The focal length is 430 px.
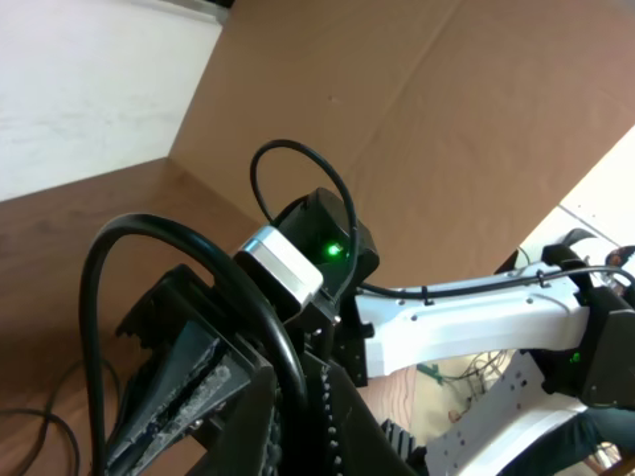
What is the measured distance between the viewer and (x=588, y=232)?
11.240 ft

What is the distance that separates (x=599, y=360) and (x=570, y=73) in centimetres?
66.6

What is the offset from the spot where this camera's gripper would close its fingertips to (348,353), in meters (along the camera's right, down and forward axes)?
(0.028, 0.055, 0.237)

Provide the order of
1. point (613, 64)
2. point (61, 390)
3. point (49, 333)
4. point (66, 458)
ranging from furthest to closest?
point (613, 64) > point (49, 333) > point (61, 390) > point (66, 458)

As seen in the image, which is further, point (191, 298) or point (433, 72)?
point (433, 72)

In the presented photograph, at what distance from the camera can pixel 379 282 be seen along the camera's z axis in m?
1.06

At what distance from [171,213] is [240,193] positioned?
214 millimetres

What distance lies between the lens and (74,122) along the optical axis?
715 mm

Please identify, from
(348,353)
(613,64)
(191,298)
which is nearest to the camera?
(191,298)

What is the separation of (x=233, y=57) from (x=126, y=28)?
0.31m

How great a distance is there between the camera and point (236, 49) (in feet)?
3.15

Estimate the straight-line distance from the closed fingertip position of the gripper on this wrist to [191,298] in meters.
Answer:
0.15

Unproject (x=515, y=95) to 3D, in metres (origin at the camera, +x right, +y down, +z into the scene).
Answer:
(0.385, -0.277, 0.846)

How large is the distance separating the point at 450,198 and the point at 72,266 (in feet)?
2.45

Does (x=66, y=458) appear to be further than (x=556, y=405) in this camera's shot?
Yes

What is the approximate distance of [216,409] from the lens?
21.2 cm

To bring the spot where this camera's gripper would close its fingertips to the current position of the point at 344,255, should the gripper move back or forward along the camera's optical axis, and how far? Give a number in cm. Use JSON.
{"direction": "forward", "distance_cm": 19.3}

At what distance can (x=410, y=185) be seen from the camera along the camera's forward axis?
964 millimetres

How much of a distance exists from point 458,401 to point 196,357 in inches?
108.05

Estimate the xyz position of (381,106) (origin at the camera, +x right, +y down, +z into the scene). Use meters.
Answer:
(0.136, -0.280, 0.920)

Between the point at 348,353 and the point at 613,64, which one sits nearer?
the point at 348,353

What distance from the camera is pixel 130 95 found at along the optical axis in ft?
2.66

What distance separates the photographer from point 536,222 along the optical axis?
0.92 metres

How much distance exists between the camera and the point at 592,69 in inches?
31.40

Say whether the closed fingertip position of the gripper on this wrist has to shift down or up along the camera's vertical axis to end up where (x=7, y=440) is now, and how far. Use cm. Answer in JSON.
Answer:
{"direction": "down", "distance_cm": 17.8}

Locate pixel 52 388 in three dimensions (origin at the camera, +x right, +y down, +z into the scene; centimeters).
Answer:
(-31.7, 18.0, 49.9)

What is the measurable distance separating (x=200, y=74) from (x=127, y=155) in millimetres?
255
